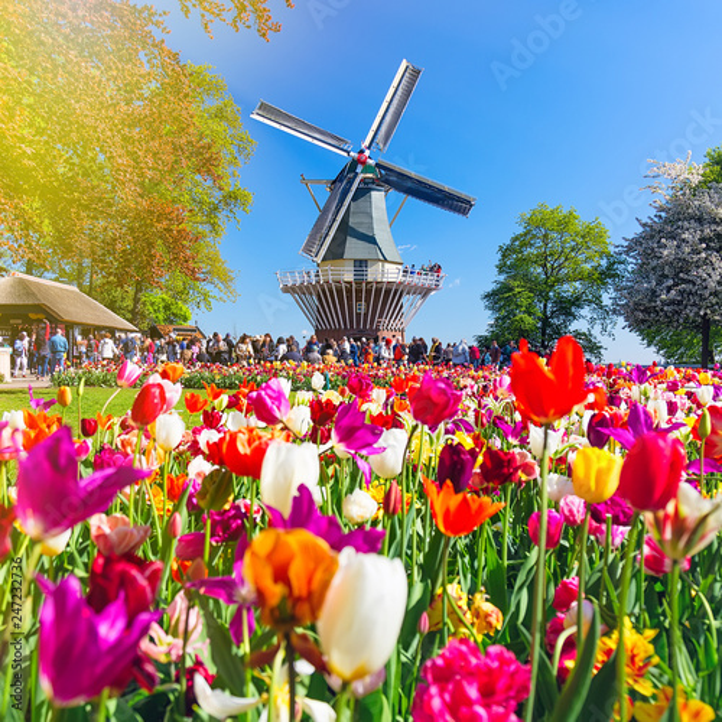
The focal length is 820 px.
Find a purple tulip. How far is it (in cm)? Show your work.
Location: (64, 487)
Edges: (18, 500), (149, 471)
Size in the image = √((149 − 18)² + (500 − 471)²) = 134 px
True size ≈ 8.0 cm
Distance = focal length × true size ÷ size in the image = 820 × 8.0 ÷ 134 = 49.0 cm
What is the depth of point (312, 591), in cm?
48.7
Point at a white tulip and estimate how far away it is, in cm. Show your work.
Location: (363, 614)
Edges: (345, 680), (376, 555)
Size in the image = √((376 − 345)² + (680 − 555)²) = 129 px
True size ≈ 7.6 cm
Distance = focal length × true size ÷ size in the image = 820 × 7.6 ÷ 129 = 48.3 cm
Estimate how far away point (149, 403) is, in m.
0.571
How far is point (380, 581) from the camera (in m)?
0.482
